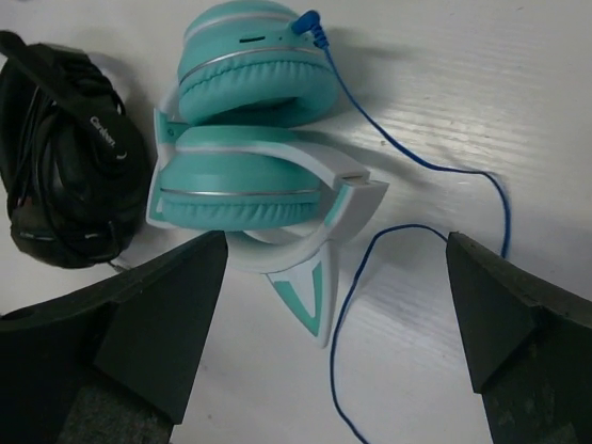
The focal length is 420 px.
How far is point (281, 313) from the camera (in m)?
0.28
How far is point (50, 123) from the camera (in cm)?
27.6
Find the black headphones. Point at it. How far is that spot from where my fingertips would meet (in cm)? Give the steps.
Where the fingertips would meet: at (334, 243), depth ~ 14.9 cm
Black headphones: at (75, 162), depth ~ 27.3 cm
Forward = object depth - fingertip depth = 27.3 - 14.9 = 12.4 cm
Right of the fingertips ~ -17.6 cm
Down from the fingertips ~ -3.6 cm
Straight-line distance = sqrt(forward**2 + right**2 + down**2) = sqrt(12.4**2 + (-17.6)**2 + (-3.6)**2) = 21.8 cm
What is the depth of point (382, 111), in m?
0.24
